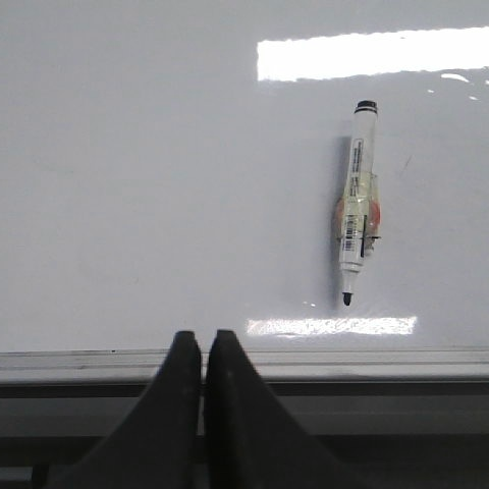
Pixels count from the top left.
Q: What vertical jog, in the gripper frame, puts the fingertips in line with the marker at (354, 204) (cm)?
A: down 3.1 centimeters
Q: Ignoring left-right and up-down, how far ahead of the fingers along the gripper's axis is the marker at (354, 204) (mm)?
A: approx. 213 millimeters
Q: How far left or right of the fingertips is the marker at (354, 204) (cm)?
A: right 10.1 centimeters
